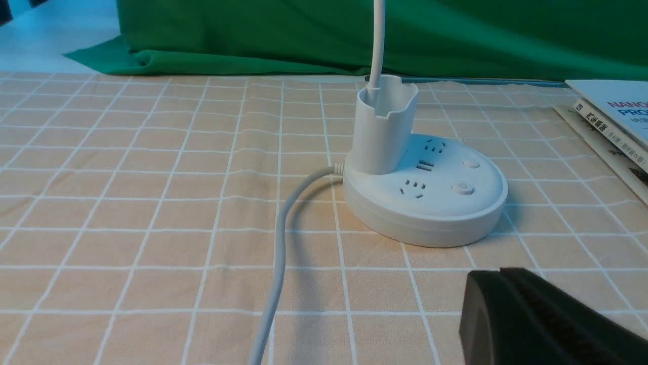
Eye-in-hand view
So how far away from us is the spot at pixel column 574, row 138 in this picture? 19.6 in.
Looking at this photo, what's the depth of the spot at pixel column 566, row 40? 24.0 in.
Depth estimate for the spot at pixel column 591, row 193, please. 16.3 in.
